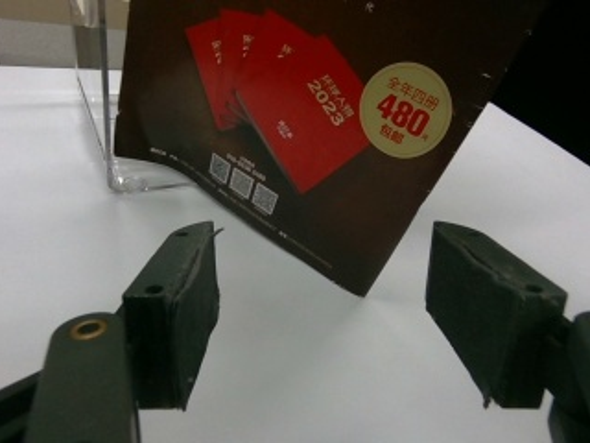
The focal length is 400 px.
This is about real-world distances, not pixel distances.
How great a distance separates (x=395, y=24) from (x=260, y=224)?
0.142 m

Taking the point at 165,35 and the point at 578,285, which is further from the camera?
the point at 578,285

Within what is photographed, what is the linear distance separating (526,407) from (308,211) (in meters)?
0.172

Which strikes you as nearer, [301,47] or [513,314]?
[513,314]

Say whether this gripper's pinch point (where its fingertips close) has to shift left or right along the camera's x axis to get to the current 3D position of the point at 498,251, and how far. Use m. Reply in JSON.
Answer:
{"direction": "right", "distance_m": 0.036}

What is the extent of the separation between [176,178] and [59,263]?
0.336 ft

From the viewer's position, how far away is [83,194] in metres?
0.256

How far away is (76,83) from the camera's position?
36.3 centimetres

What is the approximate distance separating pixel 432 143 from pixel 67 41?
7.556 feet

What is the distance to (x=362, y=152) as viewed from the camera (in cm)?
20.6

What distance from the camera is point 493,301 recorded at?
3.02 inches

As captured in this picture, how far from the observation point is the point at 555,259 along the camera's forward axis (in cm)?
33.4

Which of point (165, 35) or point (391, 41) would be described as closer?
point (391, 41)

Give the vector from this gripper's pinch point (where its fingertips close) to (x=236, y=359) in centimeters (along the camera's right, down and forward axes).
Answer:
(-3.7, 6.0, 8.1)

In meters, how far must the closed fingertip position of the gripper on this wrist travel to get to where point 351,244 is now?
0.122

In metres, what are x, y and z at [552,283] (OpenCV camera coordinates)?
(0.047, 0.011, 0.074)

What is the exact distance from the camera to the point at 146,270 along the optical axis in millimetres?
78

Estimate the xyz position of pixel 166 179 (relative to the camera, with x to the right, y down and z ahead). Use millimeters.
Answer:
(-92, -30, 285)

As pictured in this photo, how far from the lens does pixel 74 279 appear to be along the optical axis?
0.206 meters

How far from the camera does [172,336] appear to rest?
6.9 cm

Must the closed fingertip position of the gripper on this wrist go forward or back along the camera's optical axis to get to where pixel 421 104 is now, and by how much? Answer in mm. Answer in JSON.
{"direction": "forward", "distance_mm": 68}

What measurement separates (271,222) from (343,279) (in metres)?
0.058

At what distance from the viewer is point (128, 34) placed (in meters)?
0.242

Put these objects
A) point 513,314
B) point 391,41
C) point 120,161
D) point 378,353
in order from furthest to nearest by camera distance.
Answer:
point 120,161 > point 378,353 > point 391,41 > point 513,314

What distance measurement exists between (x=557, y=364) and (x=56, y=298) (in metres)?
0.207

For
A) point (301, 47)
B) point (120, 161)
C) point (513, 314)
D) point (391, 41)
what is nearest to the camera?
point (513, 314)

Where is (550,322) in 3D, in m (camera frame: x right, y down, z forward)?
(0.045, 0.018, 0.071)
